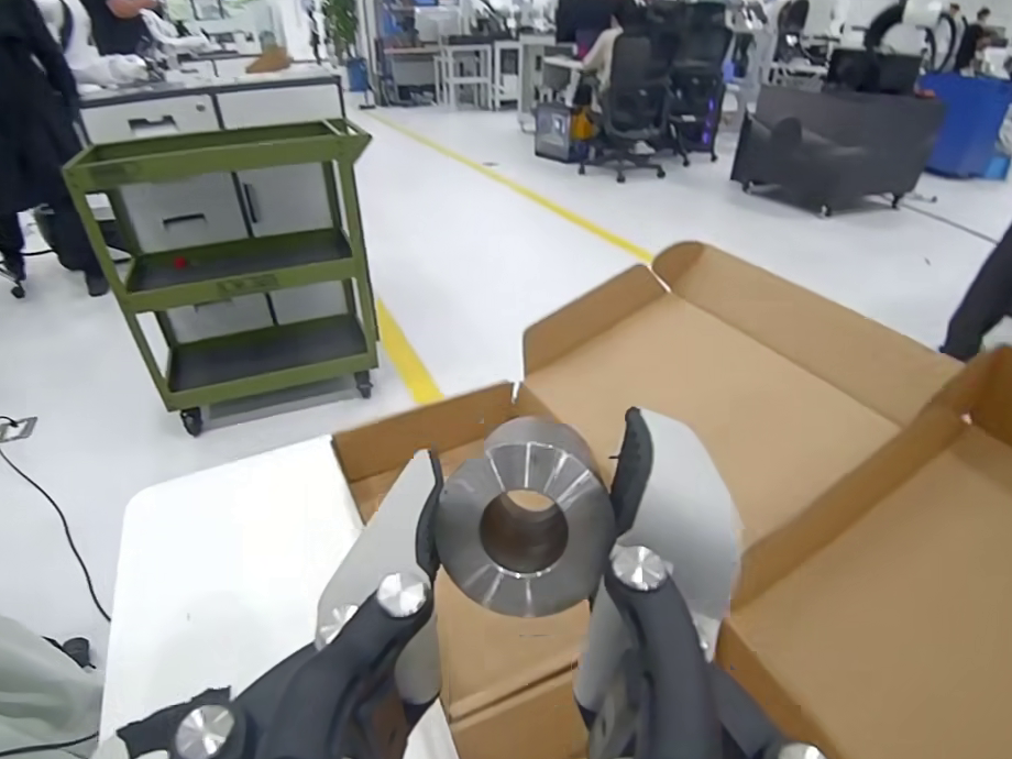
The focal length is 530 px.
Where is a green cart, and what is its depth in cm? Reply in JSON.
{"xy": [257, 361], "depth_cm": 165.9}
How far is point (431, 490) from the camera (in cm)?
11.3
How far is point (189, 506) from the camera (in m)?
0.561
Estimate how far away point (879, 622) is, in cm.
30.8
